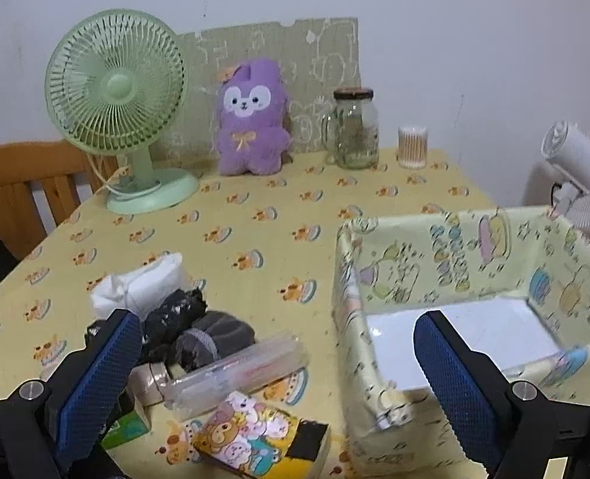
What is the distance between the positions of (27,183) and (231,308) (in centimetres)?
79.7

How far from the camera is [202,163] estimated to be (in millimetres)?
731

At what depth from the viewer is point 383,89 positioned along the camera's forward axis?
0.675 metres

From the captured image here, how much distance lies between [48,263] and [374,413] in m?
0.475

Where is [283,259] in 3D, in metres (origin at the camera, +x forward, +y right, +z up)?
(0.410, -0.013, -0.022)

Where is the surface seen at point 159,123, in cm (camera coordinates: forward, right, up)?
(49.8, -20.2, 17.2)

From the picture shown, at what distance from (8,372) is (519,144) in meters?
0.993

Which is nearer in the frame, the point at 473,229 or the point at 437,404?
the point at 437,404

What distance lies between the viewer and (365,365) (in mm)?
153

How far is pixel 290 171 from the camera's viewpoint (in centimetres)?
65.5

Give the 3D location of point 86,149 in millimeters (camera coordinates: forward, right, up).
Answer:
(456, -304, 128)

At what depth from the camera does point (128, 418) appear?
206mm

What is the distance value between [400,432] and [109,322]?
0.128 m

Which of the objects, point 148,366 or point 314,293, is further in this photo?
point 314,293

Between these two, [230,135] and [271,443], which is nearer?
[271,443]

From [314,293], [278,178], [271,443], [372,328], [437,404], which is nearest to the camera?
[437,404]

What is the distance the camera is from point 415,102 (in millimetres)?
685

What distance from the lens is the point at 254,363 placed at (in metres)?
0.237

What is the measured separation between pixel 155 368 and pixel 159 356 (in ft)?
0.033

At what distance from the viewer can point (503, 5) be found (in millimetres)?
560

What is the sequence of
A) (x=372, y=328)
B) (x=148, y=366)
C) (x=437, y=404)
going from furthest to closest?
(x=372, y=328), (x=148, y=366), (x=437, y=404)

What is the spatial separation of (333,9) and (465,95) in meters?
0.330

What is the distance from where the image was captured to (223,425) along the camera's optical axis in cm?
20.4
